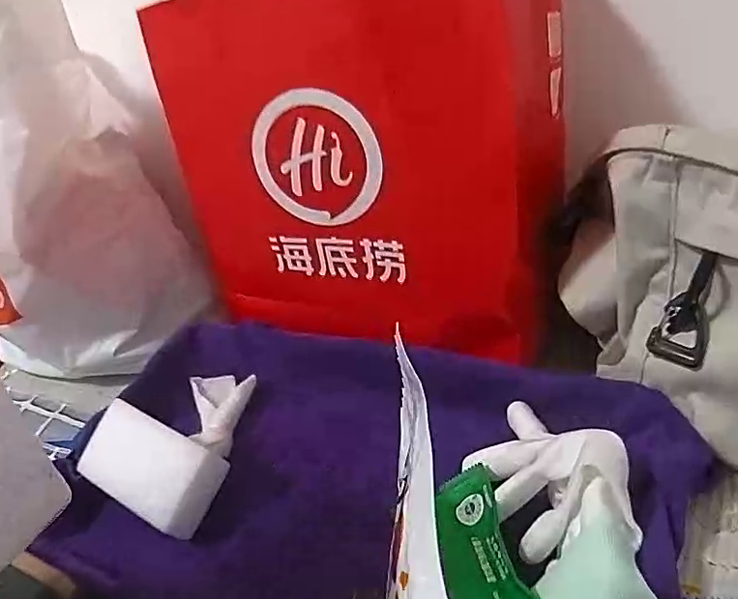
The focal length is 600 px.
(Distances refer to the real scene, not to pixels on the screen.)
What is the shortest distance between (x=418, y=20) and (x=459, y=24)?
0.068ft

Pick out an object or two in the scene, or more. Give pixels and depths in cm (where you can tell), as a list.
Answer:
- green wipes packet [500, 585]: 23.2 cm
- white-and-mint glove [587, 527]: 22.0 cm
- red paper bag [372, 158]: 32.3 cm
- white tissue pack [160, 468]: 29.2 cm
- thin white snack packet [422, 535]

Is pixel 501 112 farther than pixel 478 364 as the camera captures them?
No

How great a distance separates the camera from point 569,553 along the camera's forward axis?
222 mm

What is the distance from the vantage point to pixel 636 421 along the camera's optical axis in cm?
28.8

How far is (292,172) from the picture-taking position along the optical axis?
13.78 inches

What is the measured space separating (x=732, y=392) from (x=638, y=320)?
0.066m

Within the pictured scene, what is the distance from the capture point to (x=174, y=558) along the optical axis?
286 mm

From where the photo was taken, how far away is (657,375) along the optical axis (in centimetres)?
29.5

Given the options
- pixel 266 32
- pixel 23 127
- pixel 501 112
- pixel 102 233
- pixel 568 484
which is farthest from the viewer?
pixel 102 233

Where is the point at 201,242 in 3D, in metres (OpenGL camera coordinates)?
(-0.133, 0.050, -0.468)

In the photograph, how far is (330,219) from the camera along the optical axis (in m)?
0.355

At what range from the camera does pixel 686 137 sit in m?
0.264

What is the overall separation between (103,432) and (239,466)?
8.5 centimetres

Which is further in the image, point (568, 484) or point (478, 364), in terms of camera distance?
point (478, 364)

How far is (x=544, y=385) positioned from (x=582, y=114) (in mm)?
191

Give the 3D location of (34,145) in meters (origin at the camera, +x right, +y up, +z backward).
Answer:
(-0.219, 0.116, -0.346)

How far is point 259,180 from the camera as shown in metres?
0.364
